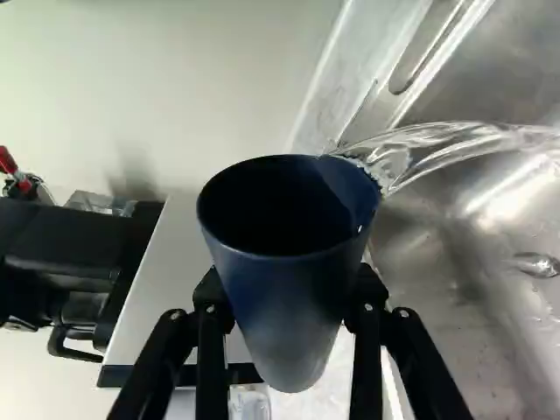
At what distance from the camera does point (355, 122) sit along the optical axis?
384mm

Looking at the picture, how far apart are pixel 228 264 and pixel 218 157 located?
1.577 feet

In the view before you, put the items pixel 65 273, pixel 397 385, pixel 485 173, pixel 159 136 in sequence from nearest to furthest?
pixel 397 385
pixel 485 173
pixel 65 273
pixel 159 136

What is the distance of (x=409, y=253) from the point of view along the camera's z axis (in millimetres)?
302

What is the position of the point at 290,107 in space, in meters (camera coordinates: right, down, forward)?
(0.006, -0.227, 0.417)

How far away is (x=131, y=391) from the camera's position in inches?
3.27

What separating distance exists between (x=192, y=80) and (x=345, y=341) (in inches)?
19.77

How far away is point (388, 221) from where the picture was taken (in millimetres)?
321

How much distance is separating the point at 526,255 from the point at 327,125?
372 mm

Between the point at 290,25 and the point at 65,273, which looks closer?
the point at 290,25

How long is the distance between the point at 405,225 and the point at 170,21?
473mm

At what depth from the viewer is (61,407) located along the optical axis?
23.38 inches

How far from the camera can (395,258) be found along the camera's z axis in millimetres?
315

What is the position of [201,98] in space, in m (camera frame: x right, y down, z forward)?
(-0.165, -0.233, 0.397)

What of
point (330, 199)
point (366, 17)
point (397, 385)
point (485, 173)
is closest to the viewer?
point (330, 199)

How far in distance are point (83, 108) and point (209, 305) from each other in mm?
528

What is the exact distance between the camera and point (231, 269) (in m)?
0.078

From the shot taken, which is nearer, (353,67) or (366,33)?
(366,33)

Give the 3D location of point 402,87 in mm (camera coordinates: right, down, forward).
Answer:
(153, -177, 274)

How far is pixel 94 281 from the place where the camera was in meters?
0.382

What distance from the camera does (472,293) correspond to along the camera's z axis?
0.271m

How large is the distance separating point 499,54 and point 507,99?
60mm

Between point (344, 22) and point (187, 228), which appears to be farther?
point (187, 228)
